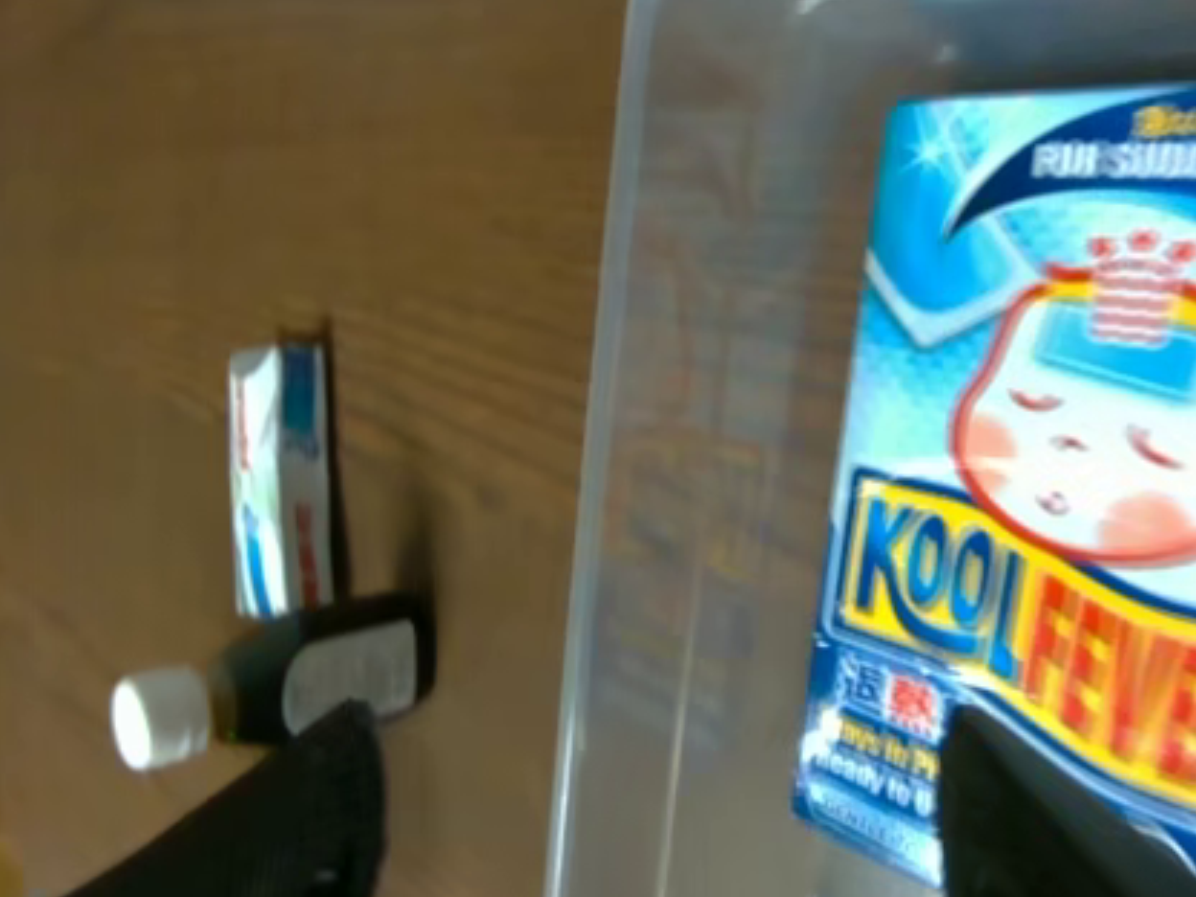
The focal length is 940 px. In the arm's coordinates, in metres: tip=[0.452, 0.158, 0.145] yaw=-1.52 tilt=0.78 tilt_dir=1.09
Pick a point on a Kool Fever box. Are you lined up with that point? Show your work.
Kool Fever box: pixel (1122, 470)
Where the gripper would land if it went straight down: (1059, 577)
Gap right in the image: about 0.011 m
Gap up in the image: about 0.023 m
Image right, in the arm's axes = (cos(yaw), sin(yaw)) = (cos(-1.52), sin(-1.52)) = (0.051, -0.999)
Image up, in the arm's axes = (-sin(yaw), cos(yaw)) = (0.999, 0.051)
Move = gap right * image right + gap up * image up = 0.011 * (0.051, -0.999) + 0.023 * (0.999, 0.051) = (0.024, -0.010) m
New position = tip + move = (0.452, 0.158) + (0.024, -0.010) = (0.476, 0.148) m
Distance to move = sqrt(0.024^2 + (-0.010)^2) = 0.026 m
Lined up (within 0.02 m)? 0.026 >= 0.02, so no
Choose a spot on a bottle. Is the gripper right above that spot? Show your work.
Bottle: pixel (280, 677)
Where the gripper would land if it went straight down: (1059, 577)
Gap right in the image: about -0.256 m
Gap up in the image: about -0.067 m
Image right, in the arm's axes = (cos(yaw), sin(yaw)) = (cos(-1.52), sin(-1.52)) = (0.051, -0.999)
Image up, in the arm's axes = (-sin(yaw), cos(yaw)) = (0.999, 0.051)
Move = gap right * image right + gap up * image up = -0.256 * (0.051, -0.999) + (-0.067) * (0.999, 0.051) = (-0.080, 0.252) m
New position = tip + move = (0.452, 0.158) + (-0.080, 0.252) = (0.372, 0.410) m
Distance to move = sqrt((-0.080)^2 + 0.252^2) = 0.264 m
Lined up (within 0.02 m)? 0.264 >= 0.02, so no
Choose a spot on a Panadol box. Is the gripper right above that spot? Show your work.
Panadol box: pixel (286, 470)
Where the gripper would land if it went straight down: (1059, 577)
Gap right in the image: about -0.321 m
Gap up in the image: about 0.000 m
Image right, in the arm's axes = (cos(yaw), sin(yaw)) = (cos(-1.52), sin(-1.52)) = (0.051, -0.999)
Image up, in the arm's axes = (-sin(yaw), cos(yaw)) = (0.999, 0.051)
Move = gap right * image right + gap up * image up = -0.321 * (0.051, -0.999) + 0.000 * (0.999, 0.051) = (-0.016, 0.321) m
New position = tip + move = (0.452, 0.158) + (-0.016, 0.321) = (0.436, 0.479) m
Distance to move = sqrt((-0.016)^2 + 0.321^2) = 0.321 m
Lined up (within 0.02 m)? 0.321 >= 0.02, so no
